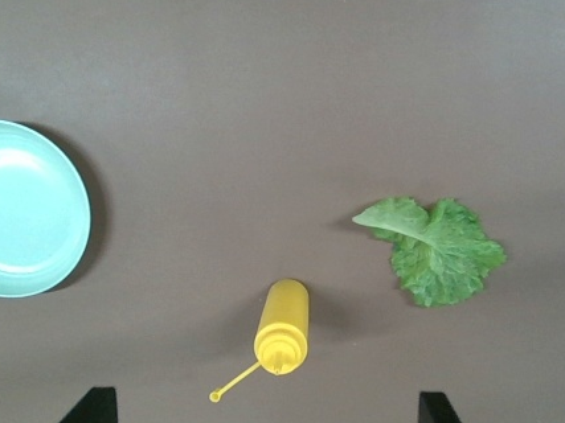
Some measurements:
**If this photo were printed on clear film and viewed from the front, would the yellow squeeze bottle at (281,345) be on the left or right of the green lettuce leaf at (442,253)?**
Left

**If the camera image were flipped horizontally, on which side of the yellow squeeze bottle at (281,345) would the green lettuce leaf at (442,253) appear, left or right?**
Left

